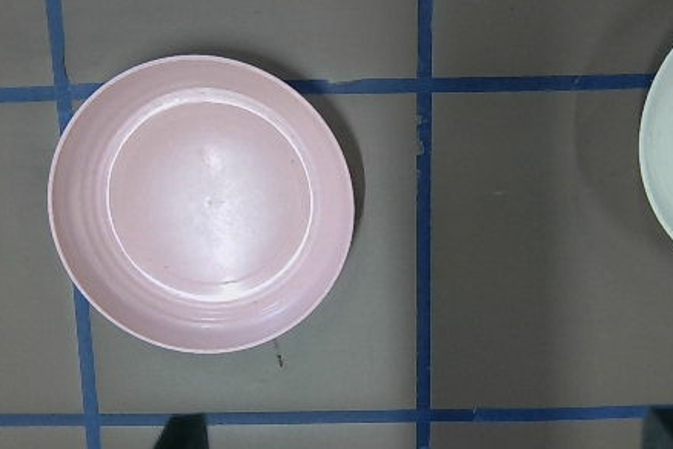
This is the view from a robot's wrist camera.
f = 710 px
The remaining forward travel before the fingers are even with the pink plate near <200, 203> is 13 in.
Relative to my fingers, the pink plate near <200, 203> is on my left.
